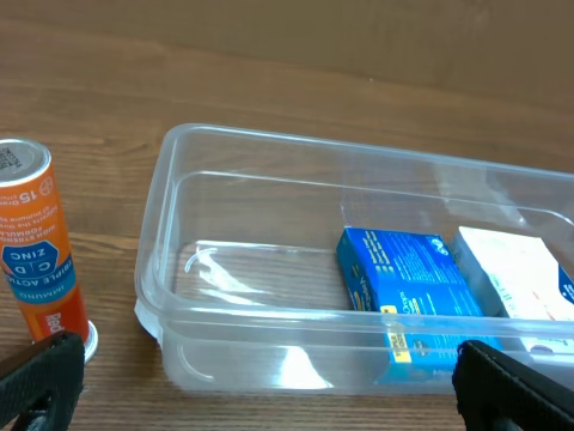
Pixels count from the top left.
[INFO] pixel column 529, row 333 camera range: 0.194 m
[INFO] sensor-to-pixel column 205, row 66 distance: 0.514 m
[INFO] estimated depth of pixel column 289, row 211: 0.291 m
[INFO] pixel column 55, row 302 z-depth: 0.164 m
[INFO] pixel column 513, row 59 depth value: 0.617 m
